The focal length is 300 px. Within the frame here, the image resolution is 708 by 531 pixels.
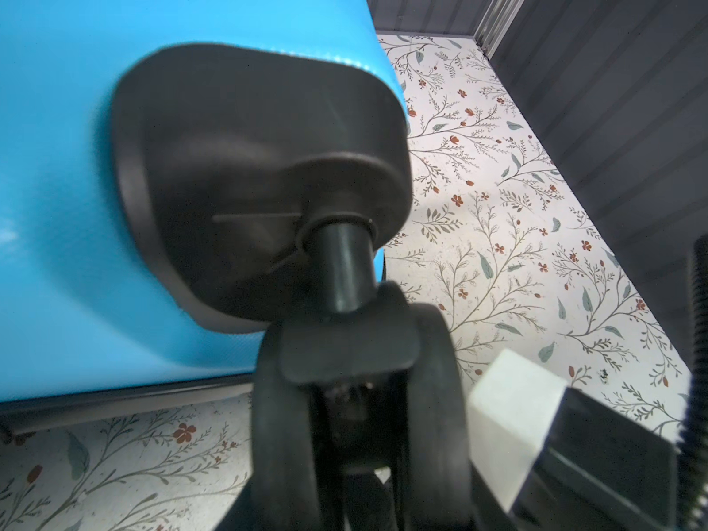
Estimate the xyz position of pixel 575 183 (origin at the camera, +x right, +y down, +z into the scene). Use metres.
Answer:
(0.387, -0.133, 0.505)

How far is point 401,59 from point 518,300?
1.311 feet

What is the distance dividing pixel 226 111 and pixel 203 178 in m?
0.014

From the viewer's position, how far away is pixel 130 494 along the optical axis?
0.213 meters

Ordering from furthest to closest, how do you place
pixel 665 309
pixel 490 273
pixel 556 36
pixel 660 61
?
pixel 556 36
pixel 665 309
pixel 660 61
pixel 490 273

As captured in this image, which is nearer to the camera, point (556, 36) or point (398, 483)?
point (398, 483)

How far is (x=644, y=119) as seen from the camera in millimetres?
405

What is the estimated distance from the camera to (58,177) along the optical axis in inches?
2.63

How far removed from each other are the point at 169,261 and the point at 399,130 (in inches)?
2.44

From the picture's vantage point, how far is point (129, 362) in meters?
0.097

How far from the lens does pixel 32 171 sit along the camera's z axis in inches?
2.55

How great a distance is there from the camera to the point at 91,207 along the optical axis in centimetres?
7.1

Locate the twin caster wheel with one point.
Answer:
(434, 390)

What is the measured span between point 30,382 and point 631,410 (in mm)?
478

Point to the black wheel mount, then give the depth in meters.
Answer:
[236, 184], 0.064 meters

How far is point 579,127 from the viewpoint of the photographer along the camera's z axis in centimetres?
48.5

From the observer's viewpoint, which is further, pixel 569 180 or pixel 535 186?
pixel 569 180

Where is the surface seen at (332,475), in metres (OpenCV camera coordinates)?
(-0.004, 0.042, 0.063)

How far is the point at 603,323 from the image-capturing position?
35.9cm
